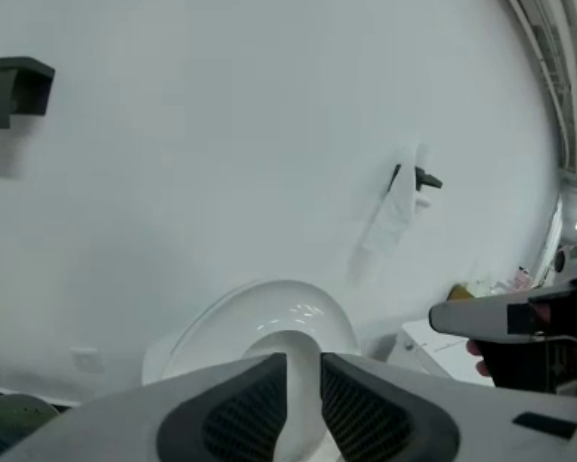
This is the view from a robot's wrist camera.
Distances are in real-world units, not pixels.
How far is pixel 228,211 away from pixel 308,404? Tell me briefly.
My estimate is 466 millimeters.

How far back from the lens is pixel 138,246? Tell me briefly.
Around 492 millimeters.

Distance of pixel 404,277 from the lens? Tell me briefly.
Roughly 937 millimeters from the viewpoint.

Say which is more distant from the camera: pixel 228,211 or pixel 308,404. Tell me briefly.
pixel 228,211

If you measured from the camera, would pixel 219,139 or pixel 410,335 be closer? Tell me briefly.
The closer one is pixel 219,139.

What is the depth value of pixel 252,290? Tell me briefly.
I'd estimate 296 millimeters.

